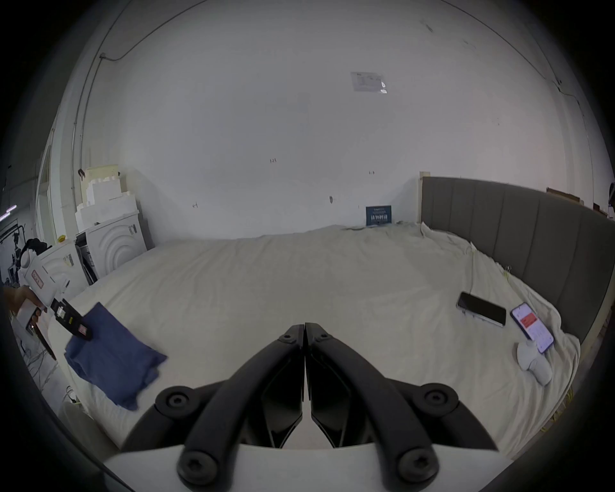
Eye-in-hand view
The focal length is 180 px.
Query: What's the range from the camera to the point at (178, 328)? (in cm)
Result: The camera is 37.0 cm from the point at (178, 328).
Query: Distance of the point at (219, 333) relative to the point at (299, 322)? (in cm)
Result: About 19.5 cm apart.
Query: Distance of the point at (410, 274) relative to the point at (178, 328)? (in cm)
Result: About 68.9 cm, straight-line.
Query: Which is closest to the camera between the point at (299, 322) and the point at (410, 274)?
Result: The point at (299, 322) is the nearer one.
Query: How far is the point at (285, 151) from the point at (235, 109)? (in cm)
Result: It comes to 48.0 cm.
